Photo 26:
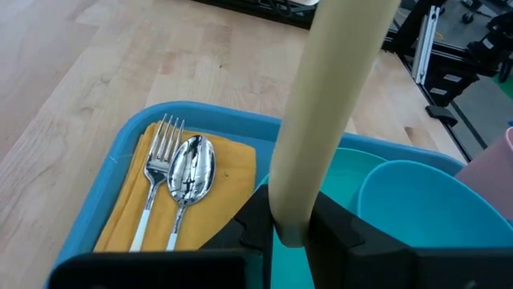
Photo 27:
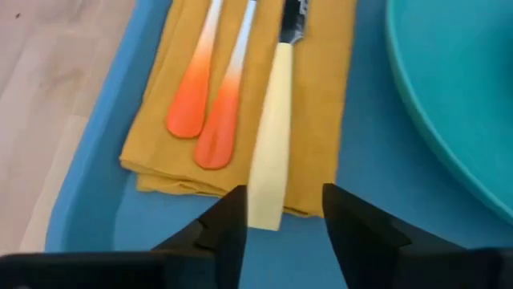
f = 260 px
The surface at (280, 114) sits 146mm from the camera.
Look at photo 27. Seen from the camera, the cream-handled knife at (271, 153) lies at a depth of 139mm.
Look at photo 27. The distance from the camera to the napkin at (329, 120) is 148mm.
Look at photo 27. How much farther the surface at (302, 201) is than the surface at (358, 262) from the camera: 61mm.
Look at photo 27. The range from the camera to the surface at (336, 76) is 156mm.
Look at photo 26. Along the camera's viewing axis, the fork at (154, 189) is 223mm out.
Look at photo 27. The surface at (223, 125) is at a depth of 146mm.
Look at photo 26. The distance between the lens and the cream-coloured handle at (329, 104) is 62mm.
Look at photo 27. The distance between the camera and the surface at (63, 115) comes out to 159mm.
